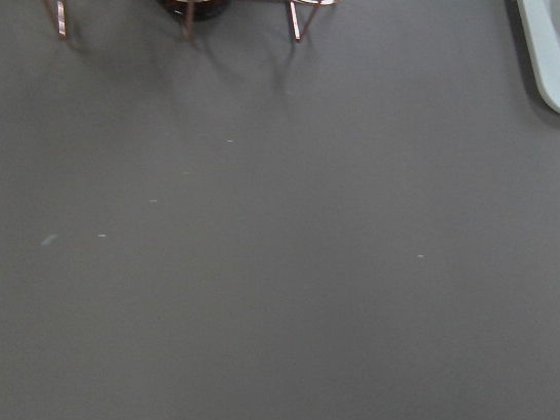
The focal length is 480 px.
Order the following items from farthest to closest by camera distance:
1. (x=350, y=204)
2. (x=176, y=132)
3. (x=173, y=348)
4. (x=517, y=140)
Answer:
(x=517, y=140) → (x=350, y=204) → (x=176, y=132) → (x=173, y=348)

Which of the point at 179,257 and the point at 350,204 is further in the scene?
the point at 350,204

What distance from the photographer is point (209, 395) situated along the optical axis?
33.1cm

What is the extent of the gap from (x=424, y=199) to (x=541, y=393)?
0.186 meters

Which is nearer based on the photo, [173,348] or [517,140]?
[173,348]

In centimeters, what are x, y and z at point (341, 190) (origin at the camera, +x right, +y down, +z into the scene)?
(4.9, -1.6, 37.5)

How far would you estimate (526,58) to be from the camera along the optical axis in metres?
0.438

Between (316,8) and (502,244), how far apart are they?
0.824ft

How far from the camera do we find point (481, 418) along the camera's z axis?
375mm

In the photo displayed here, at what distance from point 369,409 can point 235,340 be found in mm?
113

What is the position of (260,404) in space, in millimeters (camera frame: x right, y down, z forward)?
(-14, 136, 338)

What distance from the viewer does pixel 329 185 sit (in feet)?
1.225

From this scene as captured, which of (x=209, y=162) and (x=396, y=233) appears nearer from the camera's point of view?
(x=209, y=162)

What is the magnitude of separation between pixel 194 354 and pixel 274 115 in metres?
0.187

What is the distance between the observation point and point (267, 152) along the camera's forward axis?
36.6 cm

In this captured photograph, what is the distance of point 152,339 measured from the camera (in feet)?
1.076

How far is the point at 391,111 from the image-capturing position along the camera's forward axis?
0.396 m

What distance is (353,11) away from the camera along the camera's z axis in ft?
1.316

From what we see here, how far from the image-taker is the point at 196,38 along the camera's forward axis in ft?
1.199

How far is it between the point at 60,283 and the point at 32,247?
0.030m

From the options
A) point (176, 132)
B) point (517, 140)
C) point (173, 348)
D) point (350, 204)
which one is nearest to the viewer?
point (173, 348)

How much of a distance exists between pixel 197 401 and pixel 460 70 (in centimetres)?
34.6

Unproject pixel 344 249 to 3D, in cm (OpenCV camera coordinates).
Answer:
(5.0, 3.0, 36.9)
